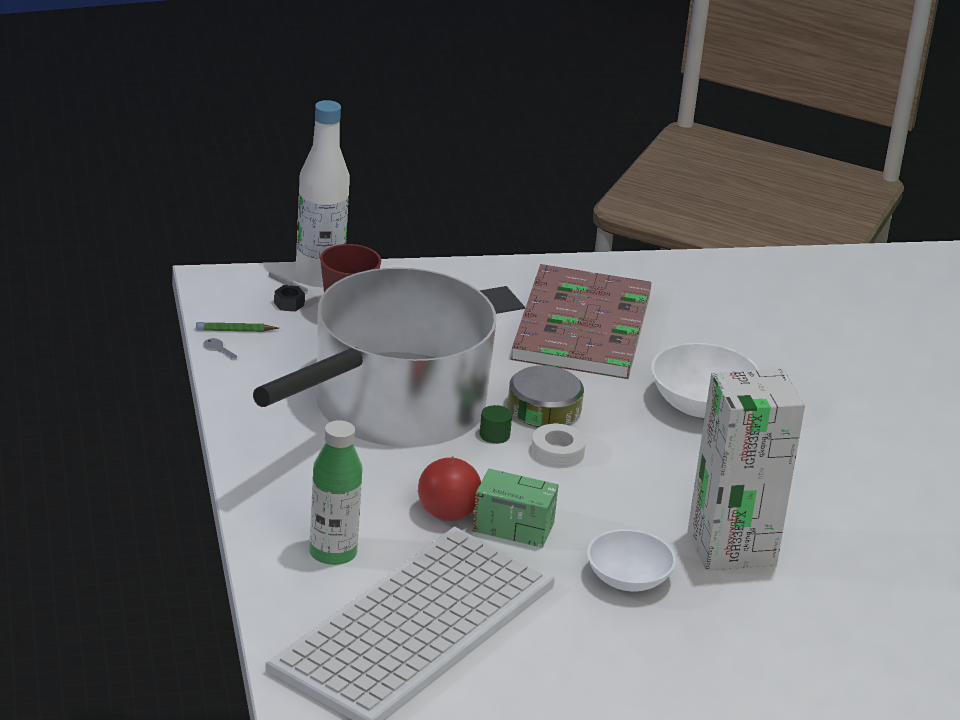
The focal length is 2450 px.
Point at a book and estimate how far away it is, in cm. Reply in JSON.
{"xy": [582, 321], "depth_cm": 293.9}
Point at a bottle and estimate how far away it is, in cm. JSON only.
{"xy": [336, 497], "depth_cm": 247.8}
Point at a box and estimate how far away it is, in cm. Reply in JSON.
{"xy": [745, 468], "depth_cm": 250.1}
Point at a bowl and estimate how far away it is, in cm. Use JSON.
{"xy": [692, 373], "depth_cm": 286.6}
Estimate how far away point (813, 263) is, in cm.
313.9
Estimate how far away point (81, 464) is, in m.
4.136
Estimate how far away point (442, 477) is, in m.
2.570
